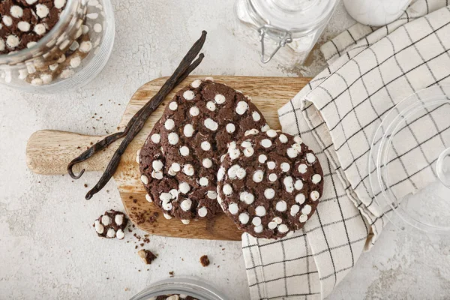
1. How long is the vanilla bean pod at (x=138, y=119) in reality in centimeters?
It comes to about 16.4 centimeters.
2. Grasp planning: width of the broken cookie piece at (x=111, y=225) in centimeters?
The broken cookie piece at (x=111, y=225): about 2.8 centimeters.
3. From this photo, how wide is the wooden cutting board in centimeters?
My estimate is 12.3 centimeters.
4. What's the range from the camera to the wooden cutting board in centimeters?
Somewhere near 54.6 centimeters.
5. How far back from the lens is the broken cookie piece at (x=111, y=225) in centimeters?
55.5 centimeters, roughly.
